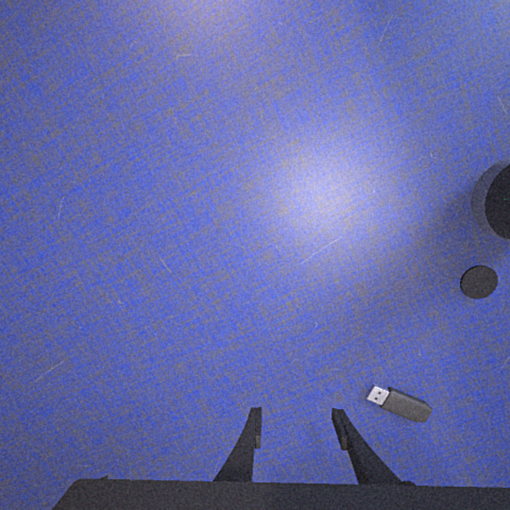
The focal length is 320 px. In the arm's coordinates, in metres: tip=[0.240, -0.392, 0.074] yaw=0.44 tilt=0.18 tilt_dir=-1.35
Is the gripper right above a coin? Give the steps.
Coin: at (478, 282)
Going straight down, the gripper lands at: (291, 306)
Error right in the image ≈ 0.123 m
Error up in the image ≈ 0.021 m
Image right, in the arm's axes = (cos(yaw), sin(yaw)) = (cos(0.44), sin(0.44)) = (0.905, 0.426)
Image up, in the arm's axes = (-sin(yaw), cos(yaw)) = (-0.426, 0.905)
Move = error right · image right + error up · image up = 0.123 · (0.905, 0.426) + 0.021 · (-0.426, 0.905) = (0.102, 0.071) m
New position = tip + move = (0.240, -0.392) + (0.102, 0.071) = (0.342, -0.321) m
Length of the move = √(0.102² + 0.071²) = 0.124 m
Lined up (within 0.02 m)? 0.124 ≥ 0.02, so no
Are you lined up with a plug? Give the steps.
Plug: at (400, 403)
Going straight down, the gripper lands at: (291, 306)
Error right in the image ≈ 0.078 m
Error up in the image ≈ -0.070 m
Image right, in the arm's axes = (cos(yaw), sin(yaw)) = (cos(0.44), sin(0.44)) = (0.905, 0.426)
Image up, in the arm's axes = (-sin(yaw), cos(yaw)) = (-0.426, 0.905)
Move = error right · image right + error up · image up = 0.078 · (0.905, 0.426) + (-0.070) · (-0.426, 0.905) = (0.100, -0.030) m
New position = tip + move = (0.240, -0.392) + (0.100, -0.030) = (0.340, -0.422) m
Length of the move = √(0.100² + (-0.030)²) = 0.104 m
Lined up (within 0.02 m)? 0.104 ≥ 0.02, so no
